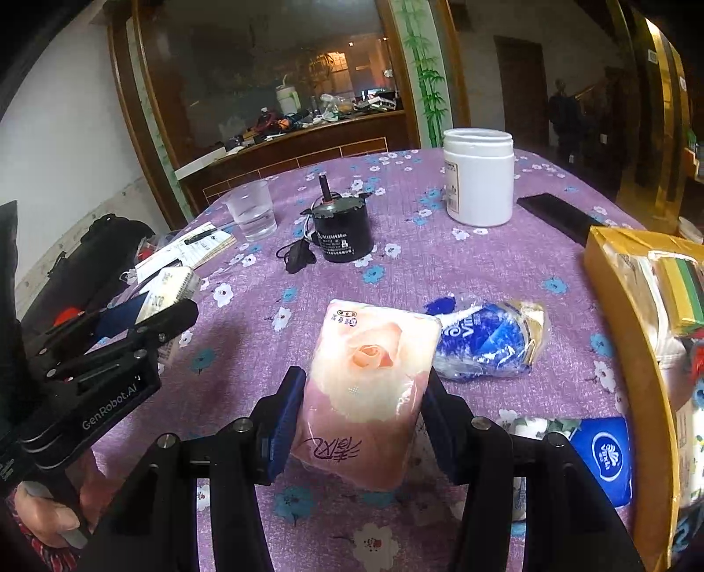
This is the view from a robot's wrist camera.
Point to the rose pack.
369,378
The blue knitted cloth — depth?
This image doesn't seem to have a blue knitted cloth in it.
